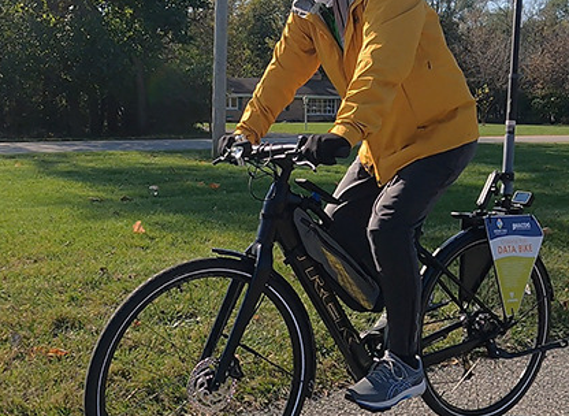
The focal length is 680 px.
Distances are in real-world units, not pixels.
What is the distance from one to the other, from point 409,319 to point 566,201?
22.7ft

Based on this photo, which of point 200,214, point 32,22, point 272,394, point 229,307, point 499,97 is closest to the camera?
point 229,307

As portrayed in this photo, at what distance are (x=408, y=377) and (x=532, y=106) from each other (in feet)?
163

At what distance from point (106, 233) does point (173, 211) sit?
124 cm

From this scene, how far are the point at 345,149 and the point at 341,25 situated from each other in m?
0.73

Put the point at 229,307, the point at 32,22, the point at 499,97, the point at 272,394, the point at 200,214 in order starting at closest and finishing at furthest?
the point at 229,307
the point at 272,394
the point at 200,214
the point at 32,22
the point at 499,97

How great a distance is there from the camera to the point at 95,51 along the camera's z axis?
74.3 ft

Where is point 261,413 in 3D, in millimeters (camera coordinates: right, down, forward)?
(-97, 854, 2878)

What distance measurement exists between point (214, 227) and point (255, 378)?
137 inches

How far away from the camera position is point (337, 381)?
3456 millimetres

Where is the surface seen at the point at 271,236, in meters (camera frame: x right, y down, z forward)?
(-0.05, 0.10, 2.58)

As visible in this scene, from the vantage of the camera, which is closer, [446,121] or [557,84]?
[446,121]

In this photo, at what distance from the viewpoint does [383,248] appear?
2.65 meters

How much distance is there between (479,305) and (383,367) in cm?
76

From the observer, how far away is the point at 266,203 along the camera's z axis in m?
2.55

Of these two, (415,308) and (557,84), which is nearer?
(415,308)

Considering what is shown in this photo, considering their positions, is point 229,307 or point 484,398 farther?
point 484,398

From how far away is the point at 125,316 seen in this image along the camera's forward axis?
2.34 metres

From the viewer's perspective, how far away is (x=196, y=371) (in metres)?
2.65

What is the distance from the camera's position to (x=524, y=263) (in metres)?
3.25

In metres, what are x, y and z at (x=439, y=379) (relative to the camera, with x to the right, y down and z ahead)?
(0.72, 0.80, 3.29)

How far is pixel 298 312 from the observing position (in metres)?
2.66

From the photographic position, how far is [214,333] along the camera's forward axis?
255cm
